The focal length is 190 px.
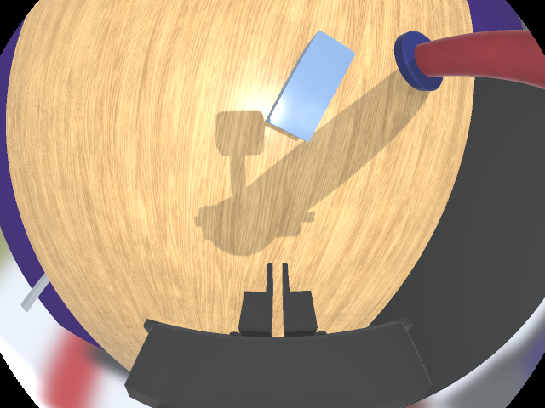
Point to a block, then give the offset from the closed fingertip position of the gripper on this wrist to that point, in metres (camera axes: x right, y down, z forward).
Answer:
(311,87), offset (0.030, -0.146, 0.022)

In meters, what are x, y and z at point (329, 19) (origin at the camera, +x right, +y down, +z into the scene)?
(0.066, -0.215, 0.144)

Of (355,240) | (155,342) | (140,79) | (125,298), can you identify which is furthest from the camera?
(125,298)

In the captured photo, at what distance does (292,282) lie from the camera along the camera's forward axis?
30.0 centimetres

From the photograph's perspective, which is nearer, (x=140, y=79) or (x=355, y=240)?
(x=140, y=79)

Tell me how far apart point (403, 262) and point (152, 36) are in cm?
54.7

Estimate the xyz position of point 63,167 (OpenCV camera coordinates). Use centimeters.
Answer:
(-33.6, -6.0, 17.4)

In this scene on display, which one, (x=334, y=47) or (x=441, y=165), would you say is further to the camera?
(x=441, y=165)

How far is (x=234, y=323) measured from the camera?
343 mm

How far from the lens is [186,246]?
25.2cm

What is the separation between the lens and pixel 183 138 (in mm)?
192

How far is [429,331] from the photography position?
0.342m

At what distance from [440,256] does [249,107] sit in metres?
0.601

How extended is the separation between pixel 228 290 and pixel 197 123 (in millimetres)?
257

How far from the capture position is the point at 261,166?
215 mm

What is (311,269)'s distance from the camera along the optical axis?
29.1 centimetres

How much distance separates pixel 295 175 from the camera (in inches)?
8.81

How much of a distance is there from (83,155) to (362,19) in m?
0.415
